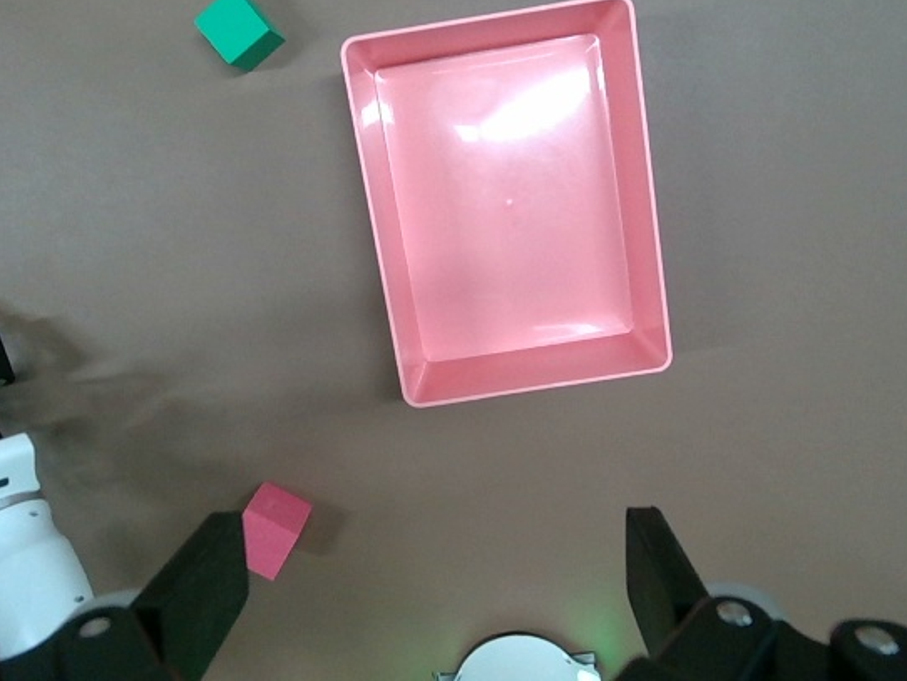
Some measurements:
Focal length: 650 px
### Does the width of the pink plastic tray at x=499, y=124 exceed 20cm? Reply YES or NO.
YES

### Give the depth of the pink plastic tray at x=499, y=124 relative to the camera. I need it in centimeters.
62.8cm

